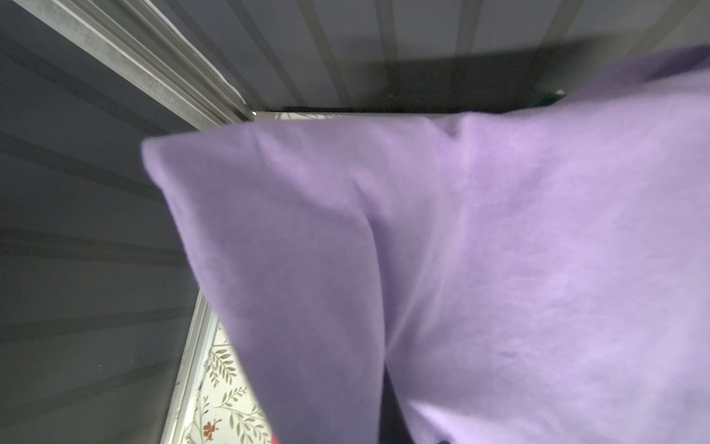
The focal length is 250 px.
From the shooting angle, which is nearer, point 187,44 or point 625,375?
point 625,375

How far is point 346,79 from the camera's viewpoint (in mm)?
245

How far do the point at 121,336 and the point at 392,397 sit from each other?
300mm

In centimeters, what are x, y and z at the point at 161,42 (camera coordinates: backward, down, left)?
(-22.3, -15.0, 17.3)

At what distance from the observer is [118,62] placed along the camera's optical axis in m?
0.217

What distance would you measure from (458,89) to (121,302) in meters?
0.370

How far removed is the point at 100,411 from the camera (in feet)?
0.764

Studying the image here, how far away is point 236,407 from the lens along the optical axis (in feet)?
0.758

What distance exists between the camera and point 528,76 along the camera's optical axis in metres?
0.201

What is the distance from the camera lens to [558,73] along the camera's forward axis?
19.5cm

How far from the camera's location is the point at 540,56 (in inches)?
7.24

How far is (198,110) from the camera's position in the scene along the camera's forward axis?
0.940ft

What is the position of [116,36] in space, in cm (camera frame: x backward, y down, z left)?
(-20.4, -14.2, 19.5)

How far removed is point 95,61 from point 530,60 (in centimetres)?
34.7

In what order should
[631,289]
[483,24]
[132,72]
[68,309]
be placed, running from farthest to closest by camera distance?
[132,72] > [68,309] > [483,24] > [631,289]

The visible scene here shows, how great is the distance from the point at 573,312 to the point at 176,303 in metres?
0.360

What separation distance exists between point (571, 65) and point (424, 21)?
0.378 ft

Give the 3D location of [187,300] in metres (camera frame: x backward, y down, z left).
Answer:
(-0.307, 0.091, 0.207)

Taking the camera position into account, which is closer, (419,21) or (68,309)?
(419,21)

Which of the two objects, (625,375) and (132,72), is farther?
(132,72)

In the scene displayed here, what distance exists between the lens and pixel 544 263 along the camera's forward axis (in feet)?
0.240

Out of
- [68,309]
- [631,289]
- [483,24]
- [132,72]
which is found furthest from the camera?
[132,72]
